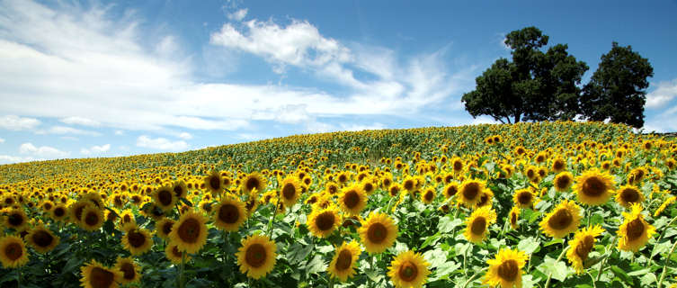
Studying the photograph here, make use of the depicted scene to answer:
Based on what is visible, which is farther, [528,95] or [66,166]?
[528,95]

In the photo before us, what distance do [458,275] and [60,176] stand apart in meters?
24.5

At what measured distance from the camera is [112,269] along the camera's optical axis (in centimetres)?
233

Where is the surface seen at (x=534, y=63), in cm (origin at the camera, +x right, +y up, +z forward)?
(2558, 1050, 4369)

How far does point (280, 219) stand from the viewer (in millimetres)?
3979

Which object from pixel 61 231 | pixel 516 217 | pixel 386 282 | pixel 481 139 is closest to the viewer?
pixel 386 282

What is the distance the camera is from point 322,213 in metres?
2.53

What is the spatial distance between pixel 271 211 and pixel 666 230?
4422 mm

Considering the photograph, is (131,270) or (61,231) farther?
(61,231)

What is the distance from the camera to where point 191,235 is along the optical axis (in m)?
2.42

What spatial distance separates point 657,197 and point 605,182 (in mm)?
3002

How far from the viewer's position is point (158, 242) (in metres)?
3.35

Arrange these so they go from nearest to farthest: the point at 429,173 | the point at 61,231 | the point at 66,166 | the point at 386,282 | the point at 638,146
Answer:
the point at 386,282
the point at 61,231
the point at 429,173
the point at 638,146
the point at 66,166

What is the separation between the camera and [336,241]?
2430 mm

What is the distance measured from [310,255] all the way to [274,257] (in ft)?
1.36

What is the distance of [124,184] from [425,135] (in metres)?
19.0

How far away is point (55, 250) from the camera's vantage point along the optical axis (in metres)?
3.39

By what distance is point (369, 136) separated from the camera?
24.8 meters

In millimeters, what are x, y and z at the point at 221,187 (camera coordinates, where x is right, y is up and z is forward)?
(-1225, -457, 3510)

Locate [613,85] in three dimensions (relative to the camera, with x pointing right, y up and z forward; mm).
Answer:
(34872, 7351, 42438)

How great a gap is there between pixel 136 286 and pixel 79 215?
1.10 m

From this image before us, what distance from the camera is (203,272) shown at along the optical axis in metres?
3.15

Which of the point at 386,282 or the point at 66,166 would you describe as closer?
the point at 386,282
